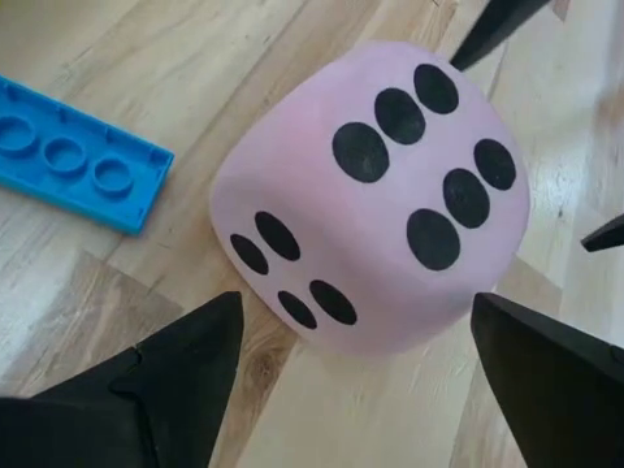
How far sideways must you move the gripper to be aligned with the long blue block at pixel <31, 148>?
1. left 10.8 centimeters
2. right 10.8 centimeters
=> 1.
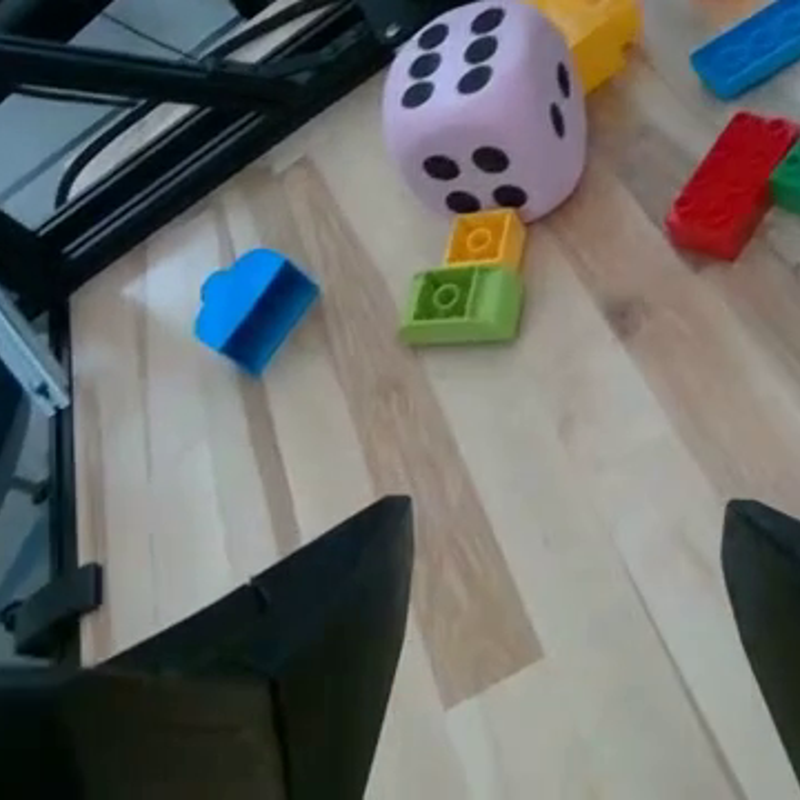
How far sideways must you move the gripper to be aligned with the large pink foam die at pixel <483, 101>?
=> Left 2.0 centimeters
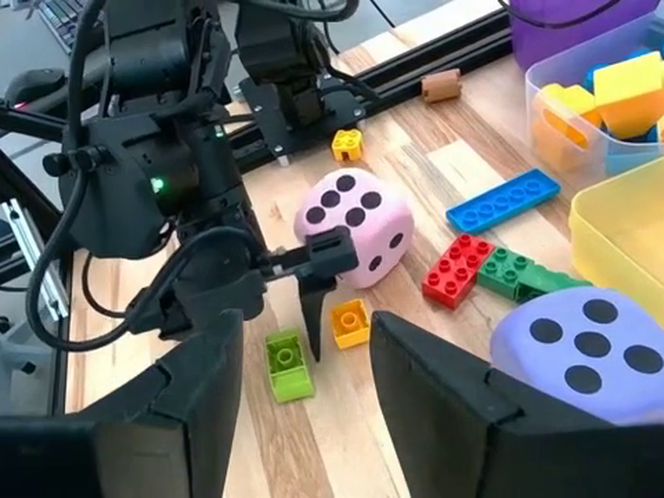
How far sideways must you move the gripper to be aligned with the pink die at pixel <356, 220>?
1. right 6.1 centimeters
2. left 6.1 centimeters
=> 1.
